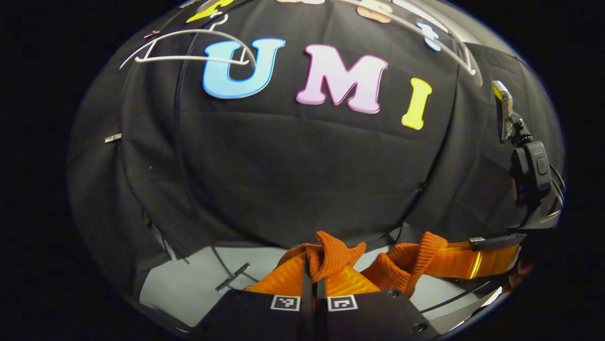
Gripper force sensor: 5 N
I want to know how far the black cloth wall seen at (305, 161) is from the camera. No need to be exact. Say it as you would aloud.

Sixty-seven centimetres.

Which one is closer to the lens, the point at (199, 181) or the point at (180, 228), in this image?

The point at (199, 181).

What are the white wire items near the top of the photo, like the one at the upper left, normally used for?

They look like clothes hangers, which are used for hanging up clothes.

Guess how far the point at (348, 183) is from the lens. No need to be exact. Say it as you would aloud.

Seventy-four centimetres.

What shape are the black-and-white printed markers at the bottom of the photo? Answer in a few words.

Roughly square

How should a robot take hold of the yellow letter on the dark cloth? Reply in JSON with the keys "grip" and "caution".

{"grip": "pinch it gently by its edges", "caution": "pull slowly in case it is attached to the cloth"}

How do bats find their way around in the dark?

Many bats use echolocation, making high-pitched sounds and listening for the echoes.

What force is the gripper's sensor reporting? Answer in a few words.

5 N

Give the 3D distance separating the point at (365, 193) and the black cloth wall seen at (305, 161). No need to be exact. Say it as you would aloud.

Thirty-seven centimetres.

